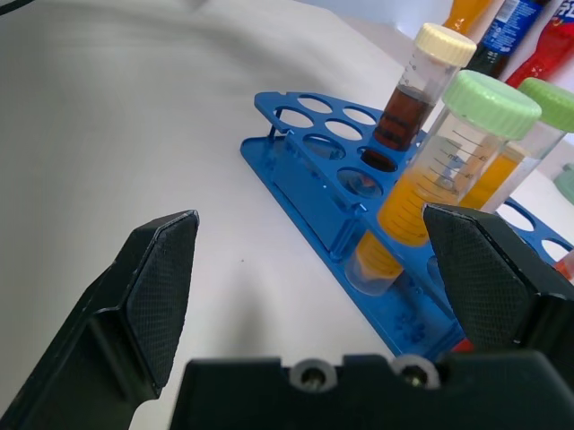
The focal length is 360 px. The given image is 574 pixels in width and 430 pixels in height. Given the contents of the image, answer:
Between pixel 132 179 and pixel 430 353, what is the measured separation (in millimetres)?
183

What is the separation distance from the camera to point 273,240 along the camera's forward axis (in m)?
0.207

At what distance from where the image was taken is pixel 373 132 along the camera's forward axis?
24.4cm

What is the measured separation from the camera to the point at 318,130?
228 millimetres

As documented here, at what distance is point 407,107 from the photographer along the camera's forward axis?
8.67 inches

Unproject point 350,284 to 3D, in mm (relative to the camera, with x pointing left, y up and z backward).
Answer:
(-36, -38, -191)

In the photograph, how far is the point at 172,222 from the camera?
0.086 m

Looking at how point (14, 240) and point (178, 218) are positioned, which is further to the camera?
point (14, 240)

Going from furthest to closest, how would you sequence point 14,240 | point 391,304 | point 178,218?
1. point 391,304
2. point 14,240
3. point 178,218

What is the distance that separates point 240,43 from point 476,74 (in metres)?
0.356

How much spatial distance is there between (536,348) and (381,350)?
4.68 inches

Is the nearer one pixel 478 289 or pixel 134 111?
pixel 478 289

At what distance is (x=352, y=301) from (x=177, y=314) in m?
0.128

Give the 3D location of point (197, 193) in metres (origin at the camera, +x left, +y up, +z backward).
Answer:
(0.052, 0.013, -0.216)

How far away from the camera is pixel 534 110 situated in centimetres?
12.1

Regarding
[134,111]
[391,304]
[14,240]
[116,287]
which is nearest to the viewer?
[116,287]

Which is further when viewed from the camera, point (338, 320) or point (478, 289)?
point (338, 320)

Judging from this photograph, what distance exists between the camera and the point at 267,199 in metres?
0.232

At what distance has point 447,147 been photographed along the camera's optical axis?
136 mm

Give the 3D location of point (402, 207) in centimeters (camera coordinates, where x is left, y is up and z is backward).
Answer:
(-5.4, 0.3, -15.9)

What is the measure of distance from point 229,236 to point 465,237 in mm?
137

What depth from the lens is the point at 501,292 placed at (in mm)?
68

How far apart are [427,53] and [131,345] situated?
0.668ft
